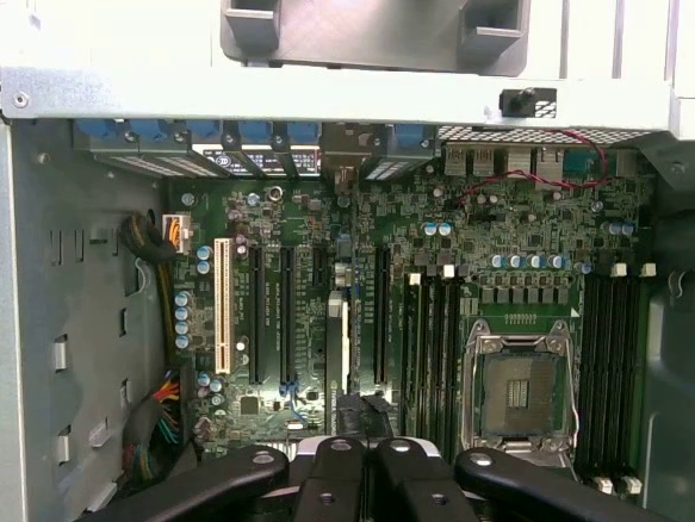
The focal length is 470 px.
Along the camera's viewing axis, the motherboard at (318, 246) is 0.31 m out.
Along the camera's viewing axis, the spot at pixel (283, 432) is 0.31 m out.
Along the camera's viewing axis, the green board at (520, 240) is 0.31 m out.
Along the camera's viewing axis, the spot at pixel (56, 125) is 0.18 m out.
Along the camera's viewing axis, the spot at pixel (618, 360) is 0.32 m out.
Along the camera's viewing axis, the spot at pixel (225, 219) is 0.30 m out.
